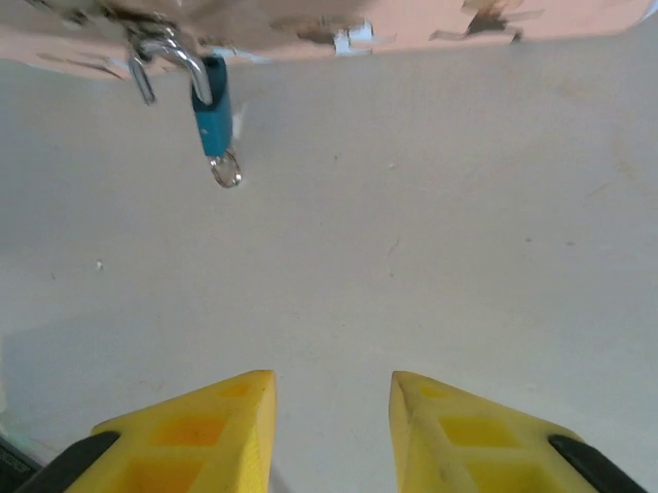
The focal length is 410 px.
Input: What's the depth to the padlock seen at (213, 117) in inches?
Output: 5.1 in
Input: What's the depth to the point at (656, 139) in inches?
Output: 4.0 in
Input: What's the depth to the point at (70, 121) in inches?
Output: 8.5 in
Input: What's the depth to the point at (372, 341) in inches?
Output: 5.8 in
